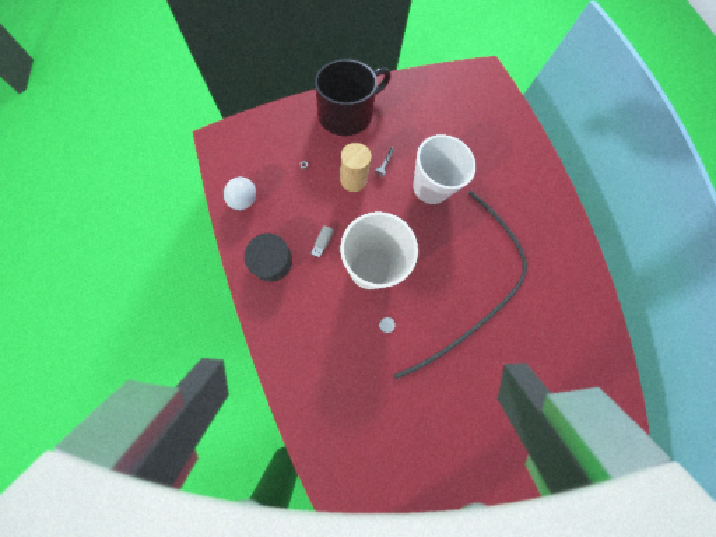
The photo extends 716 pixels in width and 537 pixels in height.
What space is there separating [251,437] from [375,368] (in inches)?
30.27

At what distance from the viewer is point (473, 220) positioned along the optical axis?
465 millimetres

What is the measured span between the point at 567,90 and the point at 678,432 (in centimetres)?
78.7

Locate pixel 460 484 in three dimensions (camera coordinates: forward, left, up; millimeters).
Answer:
(397, -137, -287)

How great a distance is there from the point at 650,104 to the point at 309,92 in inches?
22.46

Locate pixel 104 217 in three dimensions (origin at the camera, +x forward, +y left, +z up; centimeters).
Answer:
(107.9, 94.7, 19.0)

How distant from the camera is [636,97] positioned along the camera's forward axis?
16.79 inches

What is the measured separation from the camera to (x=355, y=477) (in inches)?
15.54

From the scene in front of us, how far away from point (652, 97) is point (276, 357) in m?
0.709

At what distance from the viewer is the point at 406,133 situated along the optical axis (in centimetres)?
48.4

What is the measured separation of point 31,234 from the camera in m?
1.048

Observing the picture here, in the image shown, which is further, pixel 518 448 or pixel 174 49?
pixel 174 49

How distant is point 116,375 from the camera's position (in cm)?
98.1

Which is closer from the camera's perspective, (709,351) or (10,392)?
(709,351)

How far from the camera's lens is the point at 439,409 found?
16.39 inches

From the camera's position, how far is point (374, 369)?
42.2 cm

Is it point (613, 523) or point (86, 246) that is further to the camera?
point (86, 246)
